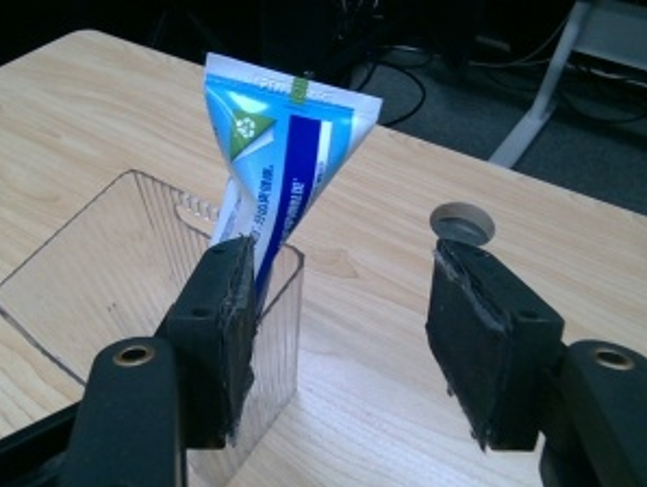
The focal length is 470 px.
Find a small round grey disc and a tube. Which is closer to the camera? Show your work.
Small round grey disc: pixel (463, 225), depth ≈ 36.9 cm
Tube: pixel (285, 153), depth ≈ 15.0 cm
Depths: 15.0 < 36.9
Closer to the camera: tube
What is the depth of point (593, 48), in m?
1.300
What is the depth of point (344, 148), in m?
0.157
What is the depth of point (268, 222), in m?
0.152
